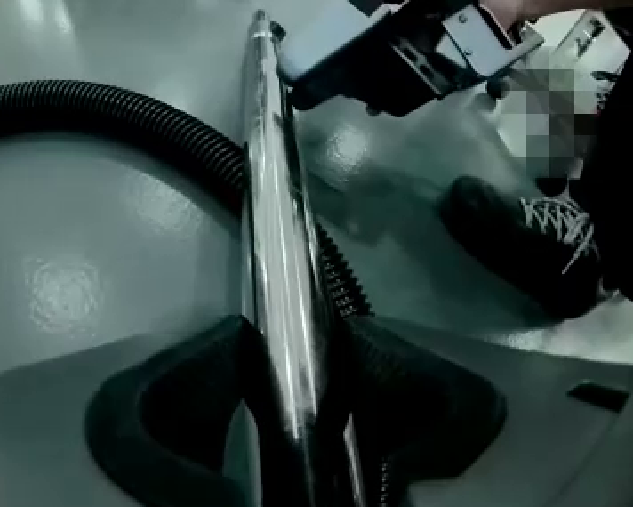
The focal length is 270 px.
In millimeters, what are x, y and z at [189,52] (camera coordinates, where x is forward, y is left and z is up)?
(245, 154, 238)

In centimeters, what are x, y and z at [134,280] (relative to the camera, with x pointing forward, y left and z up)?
(14.5, 10.8, -2.1)

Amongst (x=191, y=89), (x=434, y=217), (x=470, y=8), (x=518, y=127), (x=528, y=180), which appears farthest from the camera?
(x=518, y=127)

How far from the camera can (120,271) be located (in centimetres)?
14.3

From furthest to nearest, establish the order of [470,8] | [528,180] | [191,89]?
[528,180] → [191,89] → [470,8]

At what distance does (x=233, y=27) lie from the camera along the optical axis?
0.304 m

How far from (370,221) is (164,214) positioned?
0.168 meters

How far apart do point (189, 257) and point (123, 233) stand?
0.154 ft

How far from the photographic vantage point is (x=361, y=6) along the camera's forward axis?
121 mm

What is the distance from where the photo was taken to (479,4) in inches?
4.76

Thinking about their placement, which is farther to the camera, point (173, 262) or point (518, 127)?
point (518, 127)

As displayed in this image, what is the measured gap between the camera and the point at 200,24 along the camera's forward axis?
0.281 meters

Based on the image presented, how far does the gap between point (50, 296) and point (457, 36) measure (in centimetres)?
30.1

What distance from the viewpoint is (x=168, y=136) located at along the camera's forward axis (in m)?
0.169

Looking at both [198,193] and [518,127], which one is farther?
[518,127]

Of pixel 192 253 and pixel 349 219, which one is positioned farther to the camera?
pixel 349 219

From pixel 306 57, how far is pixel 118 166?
0.159 meters

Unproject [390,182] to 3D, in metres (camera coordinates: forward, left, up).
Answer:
(0.272, -0.078, 0.072)

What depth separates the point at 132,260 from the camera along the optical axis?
0.486ft

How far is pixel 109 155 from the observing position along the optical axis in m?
0.163

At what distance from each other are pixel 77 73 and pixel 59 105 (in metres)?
0.079

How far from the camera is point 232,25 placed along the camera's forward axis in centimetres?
30.6

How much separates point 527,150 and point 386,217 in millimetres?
535
